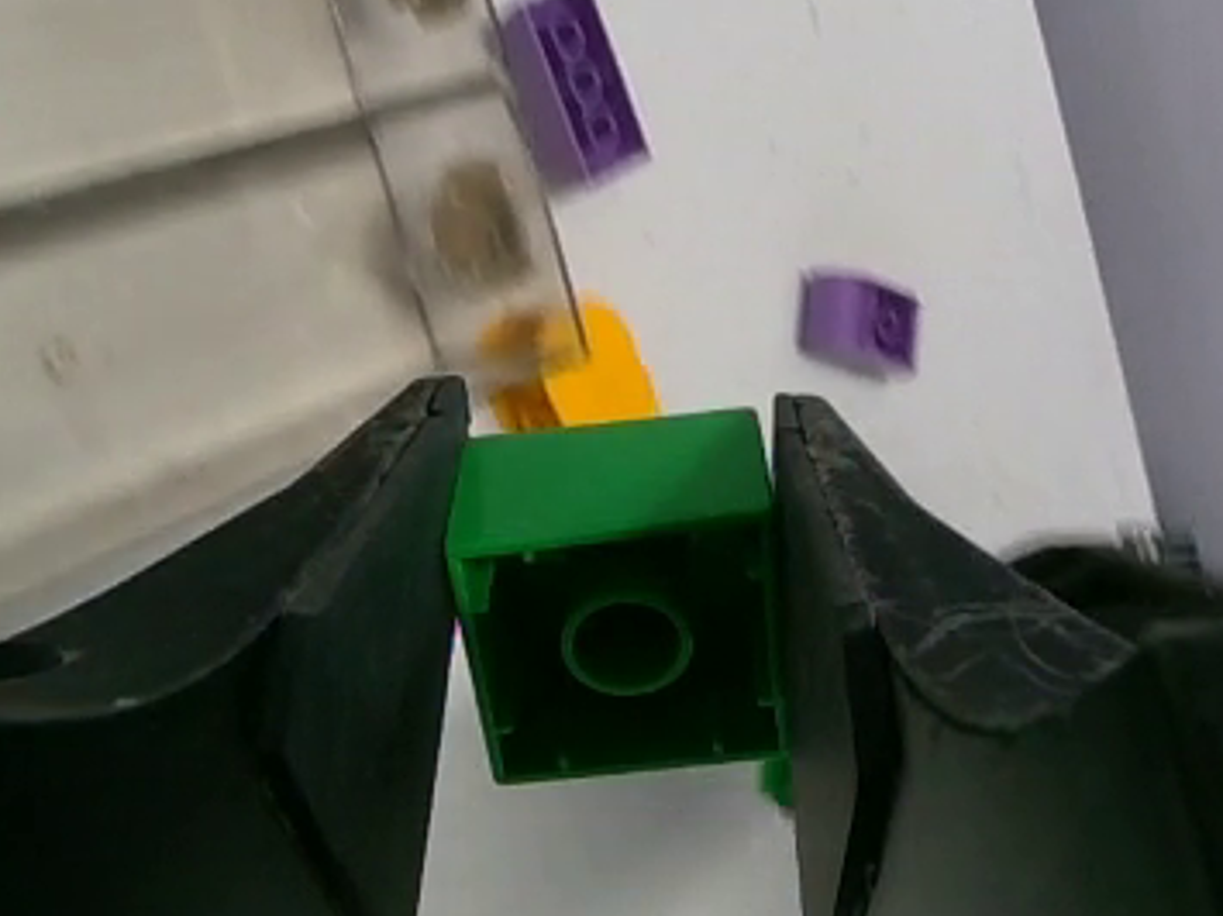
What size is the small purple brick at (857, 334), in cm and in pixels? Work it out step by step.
Physical span ≈ 4.1 cm
Opposite edges: (857, 273), (857, 373)
Span in pixels = 373 - 273 = 100 px
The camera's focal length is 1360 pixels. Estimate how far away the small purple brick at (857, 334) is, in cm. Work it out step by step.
Distance = focal length × physical span / span in pixels = 1360 × 4.1 / 100 = 55.8 cm
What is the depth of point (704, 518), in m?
0.128
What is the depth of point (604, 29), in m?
0.448
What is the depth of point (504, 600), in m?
0.135
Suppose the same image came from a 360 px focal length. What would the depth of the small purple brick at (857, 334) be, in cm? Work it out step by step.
Distance = focal length × physical span / span in pixels = 360 × 4.1 / 100 = 14.8 cm
